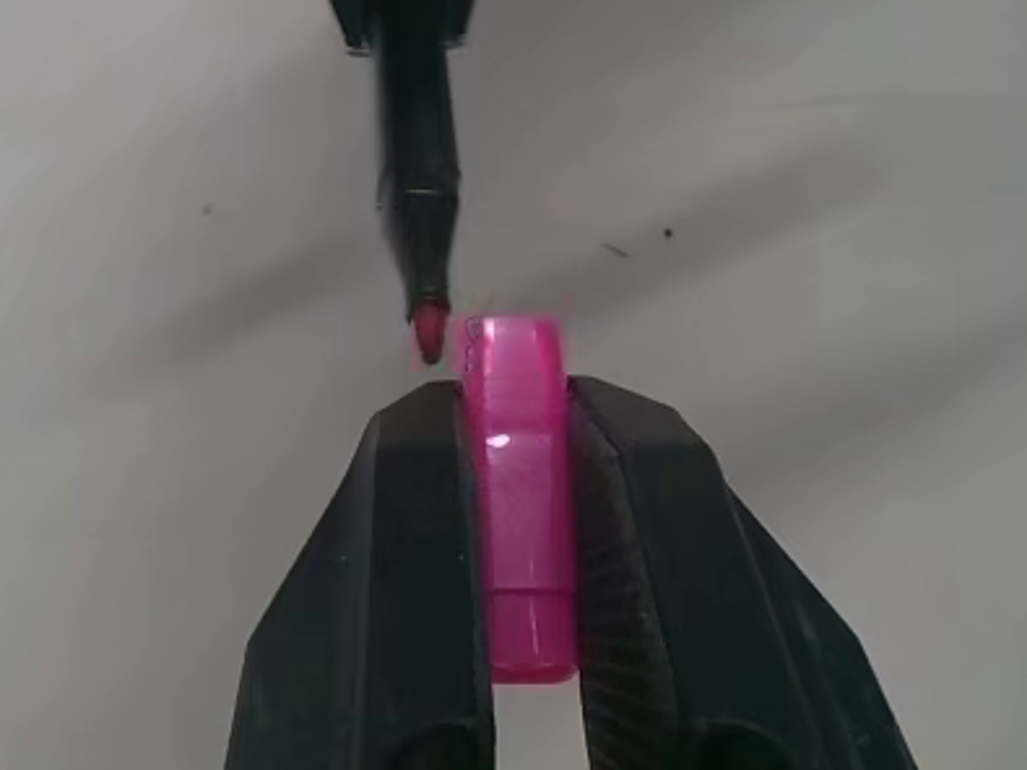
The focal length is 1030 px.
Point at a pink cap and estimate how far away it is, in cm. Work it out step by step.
Position in the image: (516, 490)
Edges: (507, 319), (545, 681)
Size in pixels = √((545 − 507)² + (681 − 319)²) = 364 px
Physical size ≈ 3.3 cm
Distance = focal length × physical size ÷ size in pixels = 1030 × 3.3 ÷ 364 = 9.3 cm
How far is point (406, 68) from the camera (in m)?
0.116
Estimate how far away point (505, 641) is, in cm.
8.3
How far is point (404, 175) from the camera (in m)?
0.111
